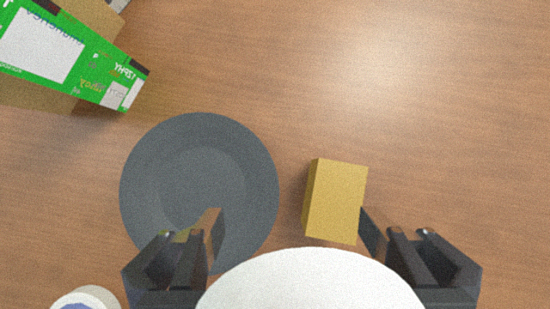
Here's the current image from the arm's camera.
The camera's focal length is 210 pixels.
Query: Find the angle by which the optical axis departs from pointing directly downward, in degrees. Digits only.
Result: 4
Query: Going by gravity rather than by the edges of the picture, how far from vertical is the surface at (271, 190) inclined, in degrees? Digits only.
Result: 71
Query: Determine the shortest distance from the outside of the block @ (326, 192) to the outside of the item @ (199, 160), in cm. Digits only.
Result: 3
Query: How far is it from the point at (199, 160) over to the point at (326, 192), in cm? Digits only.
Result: 17
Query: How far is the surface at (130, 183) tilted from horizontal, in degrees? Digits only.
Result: 19
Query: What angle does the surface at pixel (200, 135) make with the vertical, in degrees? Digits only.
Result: 70
